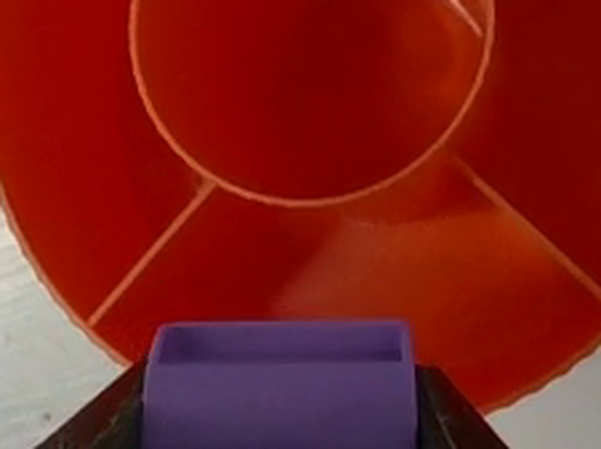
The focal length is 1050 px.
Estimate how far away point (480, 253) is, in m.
0.216
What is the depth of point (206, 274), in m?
0.218
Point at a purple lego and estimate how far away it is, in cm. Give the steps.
Pixel: (283, 407)
Opposite edges: (141, 426), (415, 422)
Apparent span = √((415 - 141)² + (426 - 422)²) = 274 px
Actual span ≈ 3.2 cm
Depth = focal length × actual span / apparent span = 1050 × 3.2 / 274 = 12.3 cm
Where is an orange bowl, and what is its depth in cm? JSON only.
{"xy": [360, 30], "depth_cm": 26.3}
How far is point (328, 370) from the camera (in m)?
0.125
